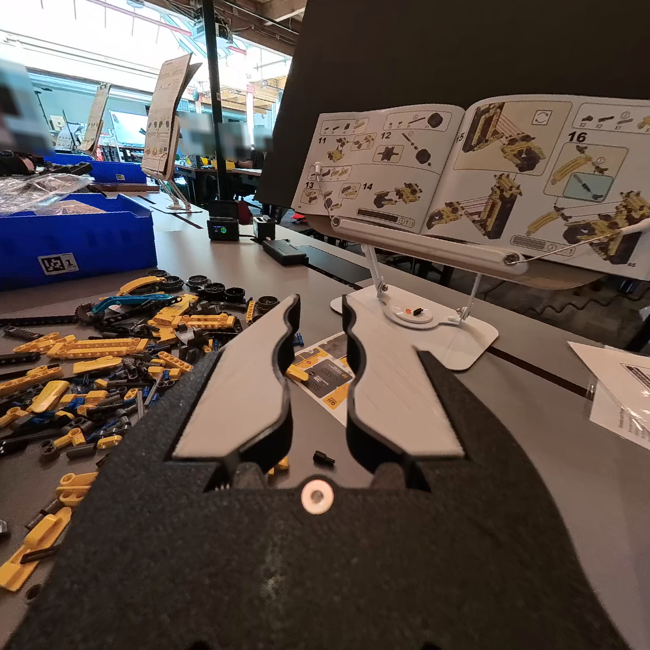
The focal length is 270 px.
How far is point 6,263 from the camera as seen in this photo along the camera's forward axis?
1.260 ft

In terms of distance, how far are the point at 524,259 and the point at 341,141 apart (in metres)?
0.254

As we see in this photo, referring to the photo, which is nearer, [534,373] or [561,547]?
[561,547]

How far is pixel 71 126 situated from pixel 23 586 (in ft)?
19.978

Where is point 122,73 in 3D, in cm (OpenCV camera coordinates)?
(-357.9, -443.9, 480.9)

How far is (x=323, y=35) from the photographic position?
0.358 meters

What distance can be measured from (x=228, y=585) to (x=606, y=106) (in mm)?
363

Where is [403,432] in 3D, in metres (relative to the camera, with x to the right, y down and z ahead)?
(0.020, 0.027, 0.069)

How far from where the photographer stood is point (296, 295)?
0.140 meters

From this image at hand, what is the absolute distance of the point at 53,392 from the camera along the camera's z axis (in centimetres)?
24.0

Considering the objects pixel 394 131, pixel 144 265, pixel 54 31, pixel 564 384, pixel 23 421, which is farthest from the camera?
pixel 54 31

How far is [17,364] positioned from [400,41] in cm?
53.3

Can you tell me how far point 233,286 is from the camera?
482mm

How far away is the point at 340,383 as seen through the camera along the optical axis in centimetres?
29.3

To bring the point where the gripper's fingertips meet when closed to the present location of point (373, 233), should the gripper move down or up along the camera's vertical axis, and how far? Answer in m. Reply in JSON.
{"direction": "up", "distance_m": 0.089}

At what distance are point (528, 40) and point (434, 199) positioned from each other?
14.4 centimetres

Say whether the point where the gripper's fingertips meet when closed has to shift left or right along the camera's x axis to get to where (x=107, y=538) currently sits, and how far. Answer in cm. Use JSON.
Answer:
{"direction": "left", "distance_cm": 4.0}

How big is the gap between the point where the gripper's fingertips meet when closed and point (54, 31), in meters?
7.344

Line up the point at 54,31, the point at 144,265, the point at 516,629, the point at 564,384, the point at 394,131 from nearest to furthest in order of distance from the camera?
the point at 516,629 < the point at 394,131 < the point at 564,384 < the point at 144,265 < the point at 54,31

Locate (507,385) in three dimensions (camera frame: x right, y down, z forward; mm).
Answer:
(209, 70, 312)

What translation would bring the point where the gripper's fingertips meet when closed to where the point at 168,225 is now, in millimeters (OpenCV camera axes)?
(-561, -342, 826)

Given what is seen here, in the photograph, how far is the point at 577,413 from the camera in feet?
0.928

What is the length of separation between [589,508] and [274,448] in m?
0.267

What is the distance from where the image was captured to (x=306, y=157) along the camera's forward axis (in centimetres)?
37.2

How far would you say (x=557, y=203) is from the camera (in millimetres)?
233

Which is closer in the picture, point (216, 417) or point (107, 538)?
point (107, 538)

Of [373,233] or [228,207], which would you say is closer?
[373,233]
